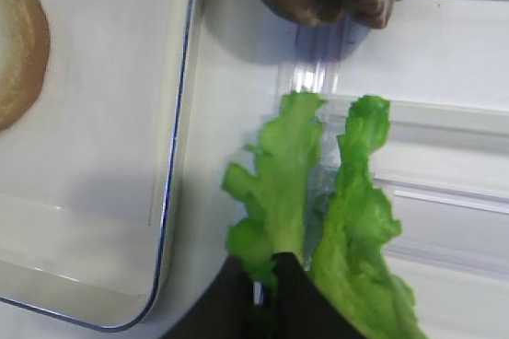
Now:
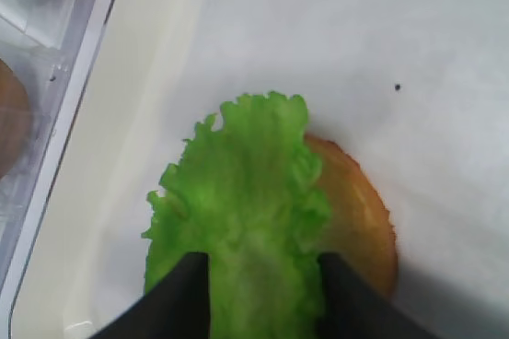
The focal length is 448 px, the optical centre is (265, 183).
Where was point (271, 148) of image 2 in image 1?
out of view
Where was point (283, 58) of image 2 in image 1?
out of view
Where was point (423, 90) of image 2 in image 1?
out of view
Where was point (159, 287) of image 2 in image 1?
on the gripper
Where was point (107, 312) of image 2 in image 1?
out of view
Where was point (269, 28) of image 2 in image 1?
out of view
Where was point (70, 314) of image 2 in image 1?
out of view
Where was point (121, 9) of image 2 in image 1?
out of view
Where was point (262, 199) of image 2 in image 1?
out of view
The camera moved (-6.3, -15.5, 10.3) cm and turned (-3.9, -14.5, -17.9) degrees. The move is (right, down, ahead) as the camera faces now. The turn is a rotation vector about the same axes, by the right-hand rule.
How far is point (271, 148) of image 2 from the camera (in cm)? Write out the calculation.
Same point in image 1: out of view, so can't triangulate
Estimated depth ~ 13.0 cm
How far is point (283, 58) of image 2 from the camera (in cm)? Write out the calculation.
Same point in image 1: out of view, so can't triangulate
Estimated depth ~ 17.6 cm
